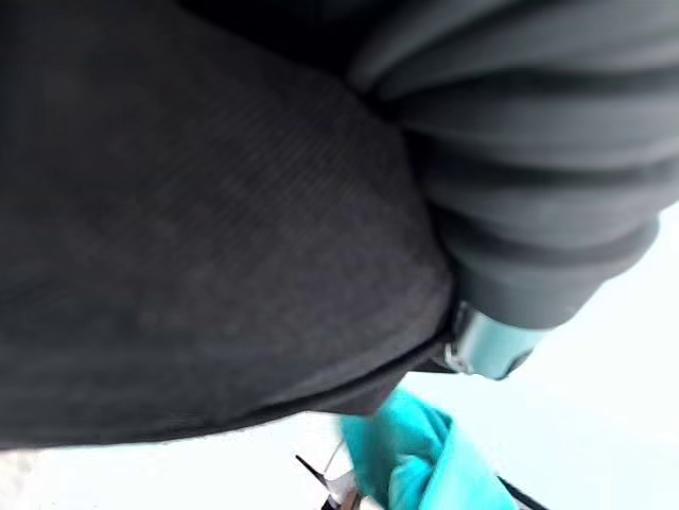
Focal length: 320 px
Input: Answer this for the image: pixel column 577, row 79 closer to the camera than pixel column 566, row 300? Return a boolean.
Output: true
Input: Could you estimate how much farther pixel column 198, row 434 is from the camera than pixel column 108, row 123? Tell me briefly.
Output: It's 2.2 cm farther away.
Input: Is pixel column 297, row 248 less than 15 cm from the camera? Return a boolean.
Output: true
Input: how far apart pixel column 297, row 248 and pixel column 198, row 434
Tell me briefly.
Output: Close to 4.6 cm.
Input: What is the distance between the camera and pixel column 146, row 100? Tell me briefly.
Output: Close to 4.9 cm.
